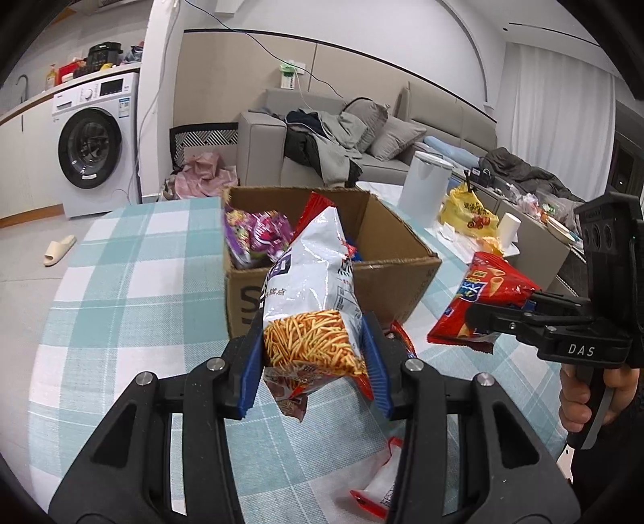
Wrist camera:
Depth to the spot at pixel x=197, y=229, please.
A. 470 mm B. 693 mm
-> A
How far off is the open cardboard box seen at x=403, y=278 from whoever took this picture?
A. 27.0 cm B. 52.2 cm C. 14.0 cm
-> A
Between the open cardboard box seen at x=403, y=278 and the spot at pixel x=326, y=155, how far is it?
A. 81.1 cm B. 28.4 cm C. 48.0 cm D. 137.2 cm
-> D
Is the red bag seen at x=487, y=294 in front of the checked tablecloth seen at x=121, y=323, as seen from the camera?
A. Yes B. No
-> A
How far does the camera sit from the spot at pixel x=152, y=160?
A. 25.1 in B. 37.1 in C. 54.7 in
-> C
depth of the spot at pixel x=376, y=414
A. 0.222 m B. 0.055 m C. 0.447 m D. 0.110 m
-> A
